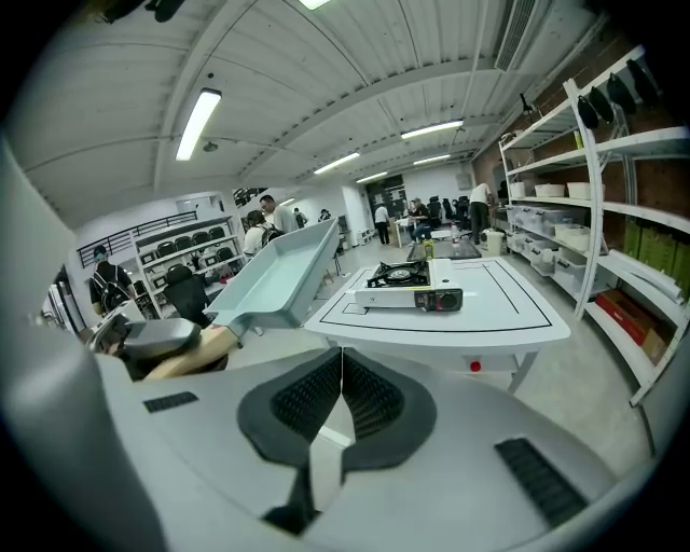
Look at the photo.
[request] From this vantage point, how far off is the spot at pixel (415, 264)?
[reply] 0.629 meters
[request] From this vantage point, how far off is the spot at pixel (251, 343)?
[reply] 1.813 meters
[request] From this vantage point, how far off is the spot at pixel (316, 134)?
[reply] 2.673 meters
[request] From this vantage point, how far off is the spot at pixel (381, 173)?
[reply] 5.285 meters
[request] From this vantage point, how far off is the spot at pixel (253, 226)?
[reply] 1.741 meters
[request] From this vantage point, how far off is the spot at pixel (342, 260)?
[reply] 4.770 meters
